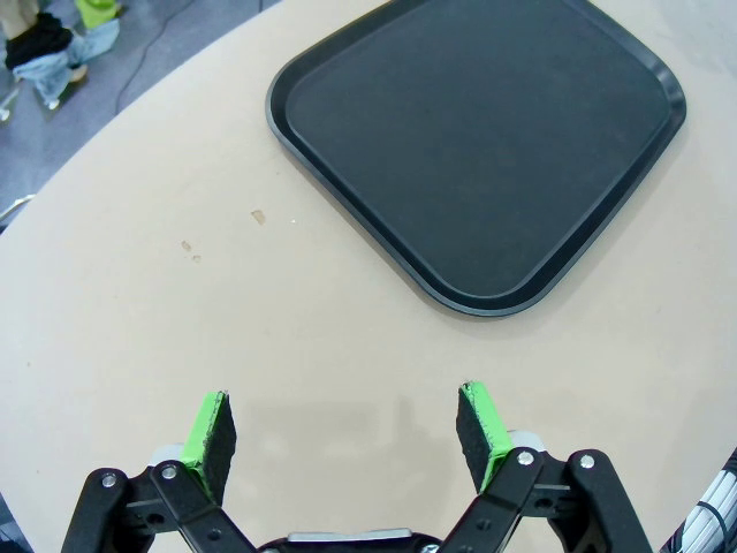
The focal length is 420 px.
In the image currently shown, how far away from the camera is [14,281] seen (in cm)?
28.3

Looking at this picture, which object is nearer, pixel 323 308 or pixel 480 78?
pixel 323 308

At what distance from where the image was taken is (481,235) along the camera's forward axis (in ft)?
0.891

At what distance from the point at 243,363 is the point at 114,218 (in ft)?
0.534

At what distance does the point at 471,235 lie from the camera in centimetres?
27.2

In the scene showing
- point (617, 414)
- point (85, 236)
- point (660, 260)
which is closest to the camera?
point (617, 414)

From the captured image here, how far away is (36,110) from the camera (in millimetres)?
1348

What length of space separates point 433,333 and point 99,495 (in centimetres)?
21.3

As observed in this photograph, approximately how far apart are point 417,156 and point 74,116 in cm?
171.0

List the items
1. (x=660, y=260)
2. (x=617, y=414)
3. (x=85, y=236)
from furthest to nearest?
(x=85, y=236) → (x=660, y=260) → (x=617, y=414)

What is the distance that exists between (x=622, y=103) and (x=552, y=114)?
8.0 centimetres

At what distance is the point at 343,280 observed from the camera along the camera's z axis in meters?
0.271

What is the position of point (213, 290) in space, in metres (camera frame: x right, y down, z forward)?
(-0.105, 0.006, 0.273)

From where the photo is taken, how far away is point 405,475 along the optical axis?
0.790ft

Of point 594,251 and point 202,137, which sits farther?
point 202,137

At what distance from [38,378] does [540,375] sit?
384 mm

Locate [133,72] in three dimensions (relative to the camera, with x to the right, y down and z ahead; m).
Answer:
(-0.945, -0.844, 1.349)

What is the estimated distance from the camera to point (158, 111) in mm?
313

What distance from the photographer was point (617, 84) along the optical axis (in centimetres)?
30.0

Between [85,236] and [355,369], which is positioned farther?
[85,236]

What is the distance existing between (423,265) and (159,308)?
186 mm

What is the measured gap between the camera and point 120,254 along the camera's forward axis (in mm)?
283

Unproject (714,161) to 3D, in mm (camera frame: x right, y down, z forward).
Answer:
(326, -113, 284)
